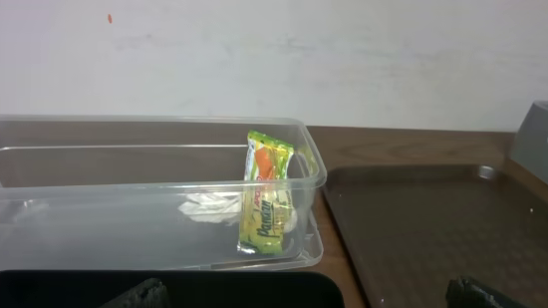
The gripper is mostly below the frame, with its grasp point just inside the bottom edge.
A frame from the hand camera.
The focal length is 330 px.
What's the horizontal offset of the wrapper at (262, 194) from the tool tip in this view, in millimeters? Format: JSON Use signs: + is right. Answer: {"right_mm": -36}
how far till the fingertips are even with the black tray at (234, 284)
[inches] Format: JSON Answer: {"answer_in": 4.8}
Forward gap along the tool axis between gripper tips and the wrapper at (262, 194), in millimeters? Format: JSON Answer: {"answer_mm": 165}
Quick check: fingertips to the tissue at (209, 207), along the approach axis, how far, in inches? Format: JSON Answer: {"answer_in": 6.2}
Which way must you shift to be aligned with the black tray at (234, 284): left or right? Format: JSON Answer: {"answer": "left"}
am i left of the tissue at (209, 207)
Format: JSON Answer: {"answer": false}
